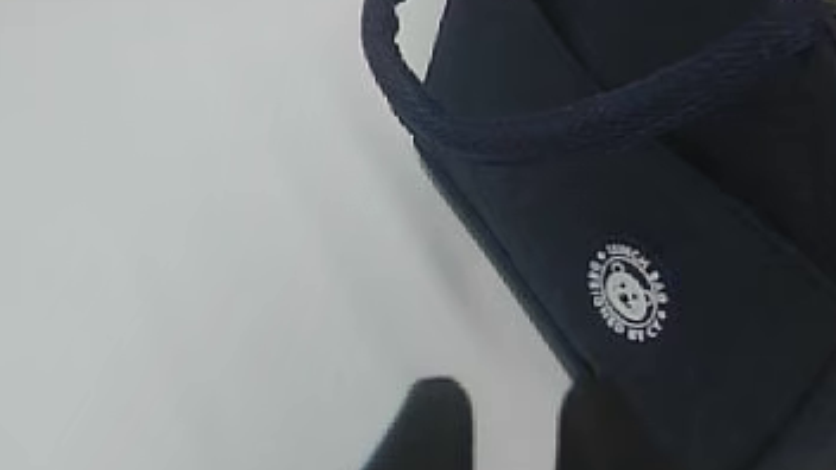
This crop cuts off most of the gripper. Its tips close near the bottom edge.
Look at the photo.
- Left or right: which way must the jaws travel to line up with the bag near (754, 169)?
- right
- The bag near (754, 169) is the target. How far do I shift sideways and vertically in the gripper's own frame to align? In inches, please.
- right: 2.6 in, then down: 1.6 in
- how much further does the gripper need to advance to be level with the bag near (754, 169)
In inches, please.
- 7.2 in
